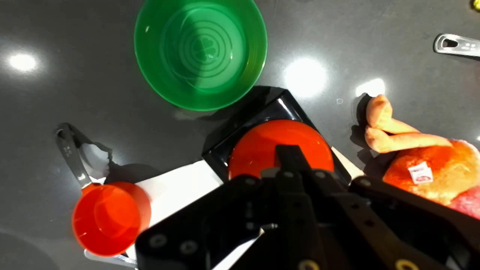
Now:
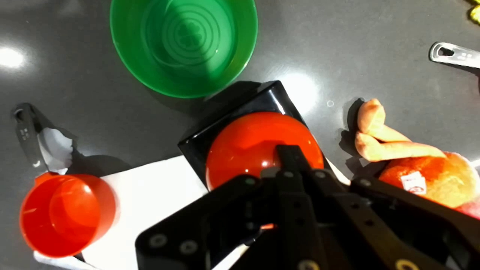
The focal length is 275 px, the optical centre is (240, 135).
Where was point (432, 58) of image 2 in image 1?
[437, 50]
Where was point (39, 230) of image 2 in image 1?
[89, 234]
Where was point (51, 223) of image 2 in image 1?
[98, 227]
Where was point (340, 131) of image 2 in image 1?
[350, 125]
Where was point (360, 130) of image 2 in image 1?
[370, 125]
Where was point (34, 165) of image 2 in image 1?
[79, 178]
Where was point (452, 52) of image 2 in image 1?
[456, 43]
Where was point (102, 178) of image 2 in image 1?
[136, 184]
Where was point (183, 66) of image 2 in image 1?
[200, 78]
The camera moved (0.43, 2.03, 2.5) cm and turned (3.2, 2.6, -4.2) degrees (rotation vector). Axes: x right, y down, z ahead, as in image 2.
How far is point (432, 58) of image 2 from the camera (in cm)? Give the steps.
Same point in image 1: (437, 50)
Lens distortion: small
With the camera's turn undone = (437, 50) rotated by (-3.2, -2.6, 4.2) degrees = (421, 82)
Disparity in y = 82 - 58 = 24 px
Pixels from centre = 82 - 135 = -53 px
Depth = (focal length * move down - pixels from centre * move ahead) / disparity = (275 * 2.03 - (-53) * 2.5) / 24 = (558.25 - (-132.5)) / 24 = 690.75 / 24 = 28.8 cm
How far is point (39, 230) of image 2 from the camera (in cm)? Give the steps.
Same point in image 1: (89, 234)
Lens distortion: small
With the camera's turn undone = (89, 234) rotated by (-3.2, -2.6, 4.2) degrees = (61, 242)
Disparity in x = 61 - 39 = 22 px
Pixels from centre = 61 - 240 = -179 px
Depth = (focal length * move right - pixels from centre * move ahead) / disparity = (275 * 0.43 - (-179) * 2.5) / 22 = (118.25 - (-447.5)) / 22 = 565.75 / 22 = 25.7 cm
